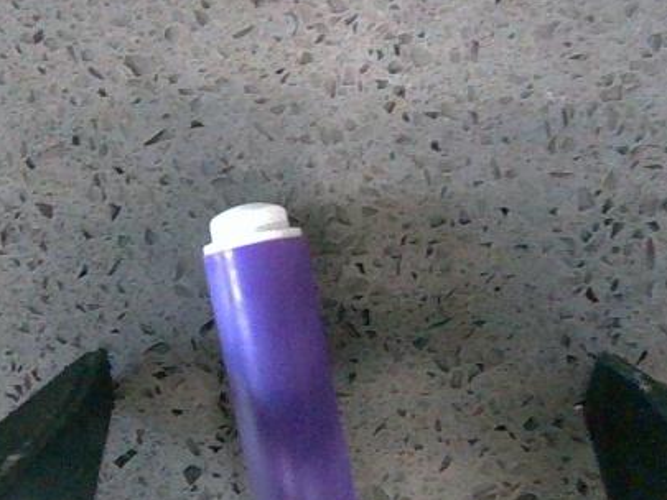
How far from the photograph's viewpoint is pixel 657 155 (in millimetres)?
107

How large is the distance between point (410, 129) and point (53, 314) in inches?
2.49

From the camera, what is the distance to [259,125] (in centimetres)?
10.3

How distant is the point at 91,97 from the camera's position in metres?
0.10

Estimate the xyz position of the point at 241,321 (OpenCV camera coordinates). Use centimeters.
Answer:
(-1.3, 1.0, 9.0)

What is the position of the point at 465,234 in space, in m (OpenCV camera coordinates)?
(0.020, -0.002, 0.104)

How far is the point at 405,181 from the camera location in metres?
0.10

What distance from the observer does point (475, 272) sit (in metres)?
0.10

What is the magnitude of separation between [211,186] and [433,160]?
3.5 centimetres

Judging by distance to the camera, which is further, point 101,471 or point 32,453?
point 101,471

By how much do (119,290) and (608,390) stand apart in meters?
0.08

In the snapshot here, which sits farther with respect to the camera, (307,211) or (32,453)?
(307,211)

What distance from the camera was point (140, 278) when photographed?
3.97 inches

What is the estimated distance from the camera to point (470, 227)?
10.4cm

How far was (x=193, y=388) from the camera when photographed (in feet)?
0.33

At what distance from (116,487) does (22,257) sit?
0.04 m

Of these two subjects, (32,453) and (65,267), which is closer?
(32,453)

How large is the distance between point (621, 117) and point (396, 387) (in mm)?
55

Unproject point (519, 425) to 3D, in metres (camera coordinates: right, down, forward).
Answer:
(0.028, 0.027, 0.103)

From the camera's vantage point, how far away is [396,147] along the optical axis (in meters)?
0.10
